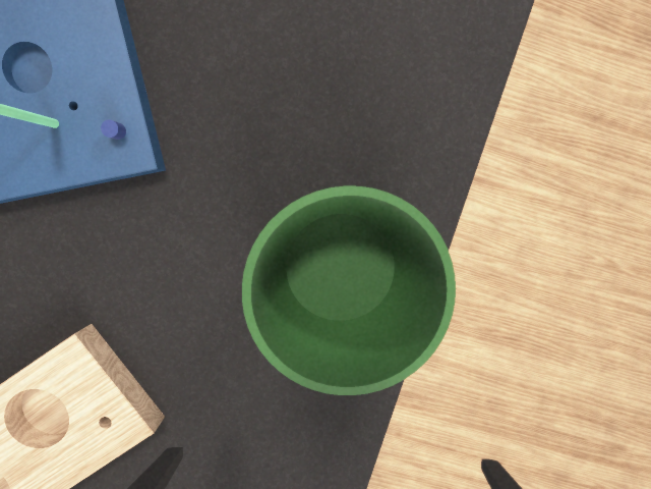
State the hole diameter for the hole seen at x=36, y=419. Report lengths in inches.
1.3 inches.
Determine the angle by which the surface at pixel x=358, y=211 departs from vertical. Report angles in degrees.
23°.
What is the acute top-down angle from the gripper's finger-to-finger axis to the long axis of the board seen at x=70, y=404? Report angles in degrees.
35°.
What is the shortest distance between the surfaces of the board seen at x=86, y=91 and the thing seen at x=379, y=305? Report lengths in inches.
2.6 inches.
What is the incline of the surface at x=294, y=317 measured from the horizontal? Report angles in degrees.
71°.
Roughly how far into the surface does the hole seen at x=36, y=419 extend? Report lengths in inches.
0.5 inches.
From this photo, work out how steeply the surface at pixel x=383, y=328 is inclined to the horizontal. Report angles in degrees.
74°.
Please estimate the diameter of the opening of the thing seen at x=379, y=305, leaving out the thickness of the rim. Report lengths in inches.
3.0 inches.
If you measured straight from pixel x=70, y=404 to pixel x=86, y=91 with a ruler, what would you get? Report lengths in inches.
6.1 inches.
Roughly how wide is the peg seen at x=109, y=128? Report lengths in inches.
0.3 inches.
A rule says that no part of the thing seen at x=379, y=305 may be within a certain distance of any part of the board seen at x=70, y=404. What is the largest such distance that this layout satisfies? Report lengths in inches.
3.5 inches.
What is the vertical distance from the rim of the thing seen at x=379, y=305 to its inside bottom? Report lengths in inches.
2.1 inches.
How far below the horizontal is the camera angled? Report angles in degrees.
82°.
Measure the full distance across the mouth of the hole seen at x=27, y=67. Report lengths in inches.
0.9 inches.
